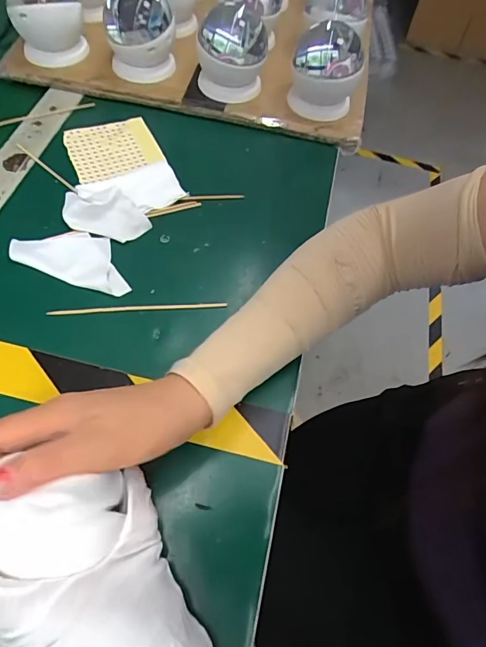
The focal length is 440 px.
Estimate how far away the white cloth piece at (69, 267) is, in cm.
37.5
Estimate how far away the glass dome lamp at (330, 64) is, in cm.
46.1
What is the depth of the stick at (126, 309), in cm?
35.9
